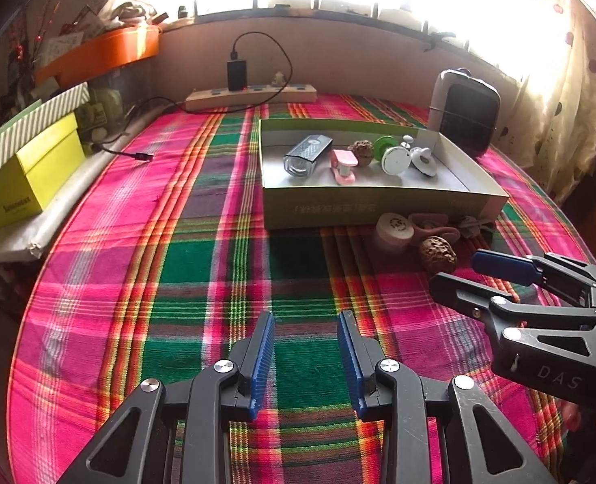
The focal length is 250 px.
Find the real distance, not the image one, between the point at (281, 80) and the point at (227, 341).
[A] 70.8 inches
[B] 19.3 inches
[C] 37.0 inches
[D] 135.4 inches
[B] 19.3 inches
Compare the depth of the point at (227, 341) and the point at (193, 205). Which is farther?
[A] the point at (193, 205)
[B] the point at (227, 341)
[A] the point at (193, 205)
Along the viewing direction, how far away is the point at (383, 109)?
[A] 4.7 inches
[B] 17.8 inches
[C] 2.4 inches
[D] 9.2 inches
[B] 17.8 inches
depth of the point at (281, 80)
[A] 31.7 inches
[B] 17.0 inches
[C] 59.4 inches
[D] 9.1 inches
[B] 17.0 inches
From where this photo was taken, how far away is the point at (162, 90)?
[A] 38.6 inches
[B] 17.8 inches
[B] 17.8 inches
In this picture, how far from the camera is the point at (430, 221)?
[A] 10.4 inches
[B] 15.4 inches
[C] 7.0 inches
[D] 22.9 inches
[C] 7.0 inches
